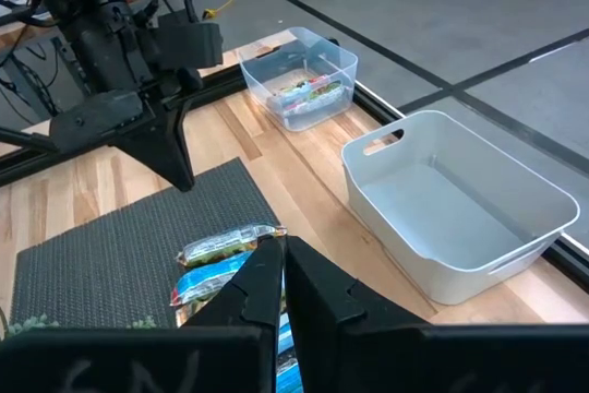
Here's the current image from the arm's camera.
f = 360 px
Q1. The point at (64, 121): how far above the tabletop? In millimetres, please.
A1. 258 mm

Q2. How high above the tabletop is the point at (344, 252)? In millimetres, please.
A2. 0 mm

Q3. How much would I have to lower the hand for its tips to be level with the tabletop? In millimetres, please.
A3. 270 mm

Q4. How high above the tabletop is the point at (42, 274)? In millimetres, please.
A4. 0 mm

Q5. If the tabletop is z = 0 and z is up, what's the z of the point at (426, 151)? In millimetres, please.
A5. 26 mm

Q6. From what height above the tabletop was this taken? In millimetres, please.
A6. 363 mm

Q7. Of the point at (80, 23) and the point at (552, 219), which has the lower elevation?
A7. The point at (552, 219)

